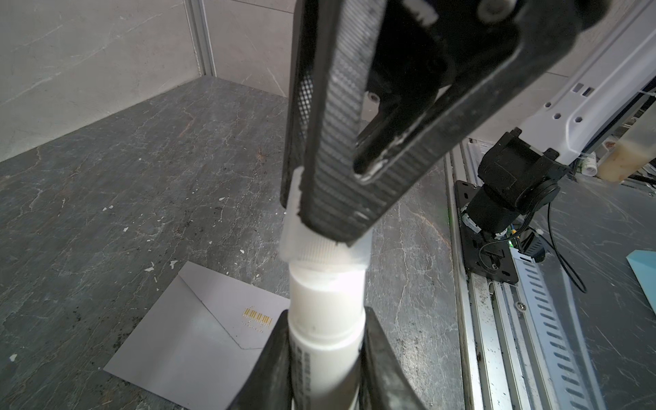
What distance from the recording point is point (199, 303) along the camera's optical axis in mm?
255

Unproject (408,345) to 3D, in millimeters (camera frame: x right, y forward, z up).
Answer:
(89, 255, -158)

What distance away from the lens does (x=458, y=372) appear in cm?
24.3

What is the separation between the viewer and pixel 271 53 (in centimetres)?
65.1

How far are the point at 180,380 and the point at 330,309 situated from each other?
0.785ft

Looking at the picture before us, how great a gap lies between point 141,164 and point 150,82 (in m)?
0.305

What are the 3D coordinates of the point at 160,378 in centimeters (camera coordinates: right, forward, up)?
(-15.2, 20.8, -15.7)

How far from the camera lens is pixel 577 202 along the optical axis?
18.68 inches

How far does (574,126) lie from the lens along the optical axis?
25.1 centimetres

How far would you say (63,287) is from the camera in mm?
249

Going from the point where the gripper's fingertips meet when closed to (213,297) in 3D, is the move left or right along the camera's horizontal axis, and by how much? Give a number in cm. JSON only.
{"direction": "left", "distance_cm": 12.9}

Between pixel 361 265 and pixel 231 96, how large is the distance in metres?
0.664

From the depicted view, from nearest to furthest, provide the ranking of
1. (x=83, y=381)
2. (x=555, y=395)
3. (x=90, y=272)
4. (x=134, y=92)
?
(x=83, y=381)
(x=555, y=395)
(x=90, y=272)
(x=134, y=92)

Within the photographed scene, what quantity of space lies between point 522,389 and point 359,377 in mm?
287

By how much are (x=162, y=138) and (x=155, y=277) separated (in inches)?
11.56

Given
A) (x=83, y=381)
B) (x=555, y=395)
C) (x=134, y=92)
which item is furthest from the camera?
(x=134, y=92)

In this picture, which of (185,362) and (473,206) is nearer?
(185,362)

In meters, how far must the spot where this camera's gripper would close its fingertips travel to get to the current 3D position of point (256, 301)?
0.200

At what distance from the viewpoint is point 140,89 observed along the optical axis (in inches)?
21.87

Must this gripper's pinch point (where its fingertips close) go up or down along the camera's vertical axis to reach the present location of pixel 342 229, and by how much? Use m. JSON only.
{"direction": "up", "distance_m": 0.043}

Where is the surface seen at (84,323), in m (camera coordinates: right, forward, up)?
(-0.245, 0.230, -0.122)

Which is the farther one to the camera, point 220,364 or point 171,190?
point 171,190

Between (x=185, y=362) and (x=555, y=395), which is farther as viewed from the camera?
(x=555, y=395)

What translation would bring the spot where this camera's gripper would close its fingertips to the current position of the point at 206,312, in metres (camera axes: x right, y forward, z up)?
(-0.131, 0.155, -0.070)

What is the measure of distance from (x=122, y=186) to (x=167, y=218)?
104 millimetres

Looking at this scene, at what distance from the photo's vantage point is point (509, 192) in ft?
0.974

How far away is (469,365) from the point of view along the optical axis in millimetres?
250
